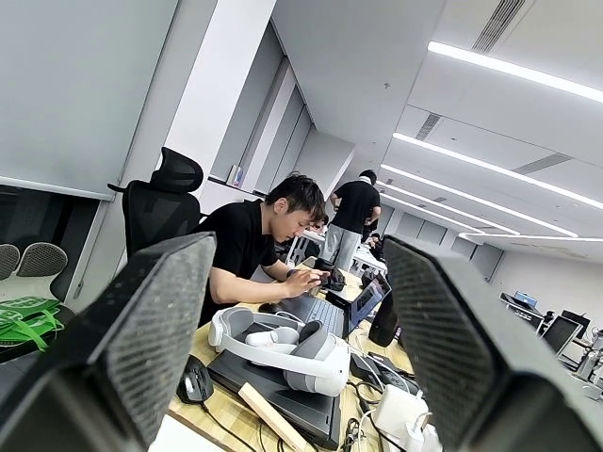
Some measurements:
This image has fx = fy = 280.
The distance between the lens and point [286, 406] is 525 mm.
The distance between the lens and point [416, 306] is 75 mm.
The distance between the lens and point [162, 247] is 75 mm.
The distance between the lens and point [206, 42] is 1330 mm.
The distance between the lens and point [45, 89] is 973 mm.
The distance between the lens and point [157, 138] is 1342 mm.
